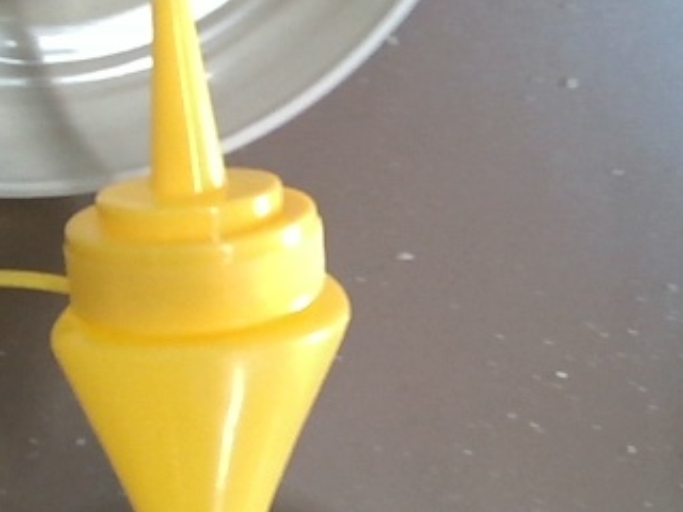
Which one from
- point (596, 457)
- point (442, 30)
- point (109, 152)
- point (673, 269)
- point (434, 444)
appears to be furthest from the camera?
point (596, 457)

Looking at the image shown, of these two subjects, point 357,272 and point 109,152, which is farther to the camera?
point 357,272

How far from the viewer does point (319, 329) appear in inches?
4.85

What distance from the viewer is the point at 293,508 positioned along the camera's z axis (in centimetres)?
26.9

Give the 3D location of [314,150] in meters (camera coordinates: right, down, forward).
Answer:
(-0.007, -0.028, 0.221)

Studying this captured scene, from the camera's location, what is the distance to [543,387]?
0.305m

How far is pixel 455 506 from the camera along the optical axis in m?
0.309

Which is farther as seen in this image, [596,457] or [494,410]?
[596,457]

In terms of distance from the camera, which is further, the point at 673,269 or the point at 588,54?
the point at 673,269

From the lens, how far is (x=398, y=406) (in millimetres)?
273

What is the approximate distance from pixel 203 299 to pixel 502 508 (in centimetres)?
24.3

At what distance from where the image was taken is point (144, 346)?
11.2cm

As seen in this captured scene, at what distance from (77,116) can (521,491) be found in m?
0.233

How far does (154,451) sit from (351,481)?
170mm

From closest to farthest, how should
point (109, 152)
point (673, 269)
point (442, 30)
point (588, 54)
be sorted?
point (109, 152)
point (442, 30)
point (588, 54)
point (673, 269)

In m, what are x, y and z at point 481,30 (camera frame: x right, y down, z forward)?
(0.038, -0.062, 0.231)

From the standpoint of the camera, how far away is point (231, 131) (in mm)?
177

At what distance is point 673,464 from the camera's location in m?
0.370

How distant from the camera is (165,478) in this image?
0.116 metres

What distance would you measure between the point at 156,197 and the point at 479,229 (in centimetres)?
15.4

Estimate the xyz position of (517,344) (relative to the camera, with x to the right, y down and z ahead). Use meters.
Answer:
(0.060, 0.031, 0.289)

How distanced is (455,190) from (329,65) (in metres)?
0.080
